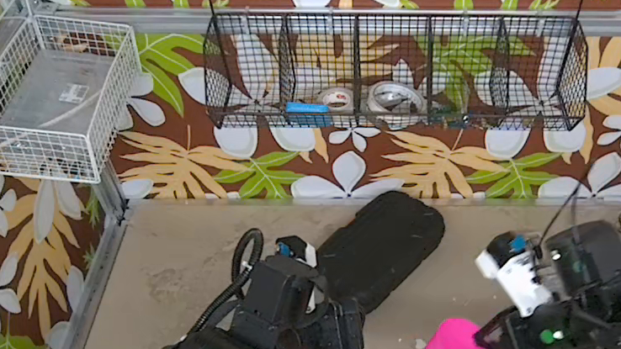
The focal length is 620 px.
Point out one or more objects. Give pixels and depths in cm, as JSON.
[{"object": "black hard plastic case", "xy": [390, 232], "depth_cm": 110.3}, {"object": "black wire basket", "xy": [401, 60], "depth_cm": 101.4}]
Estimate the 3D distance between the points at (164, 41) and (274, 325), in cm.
62.5
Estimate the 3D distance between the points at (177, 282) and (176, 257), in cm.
6.1
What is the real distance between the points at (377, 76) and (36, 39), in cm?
52.4
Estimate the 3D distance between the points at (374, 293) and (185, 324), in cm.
33.1
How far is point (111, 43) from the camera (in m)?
0.95
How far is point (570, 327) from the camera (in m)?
0.62
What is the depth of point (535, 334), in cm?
65.4
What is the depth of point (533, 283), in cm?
66.9
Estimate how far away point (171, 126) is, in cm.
113.1
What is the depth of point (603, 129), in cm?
113.6
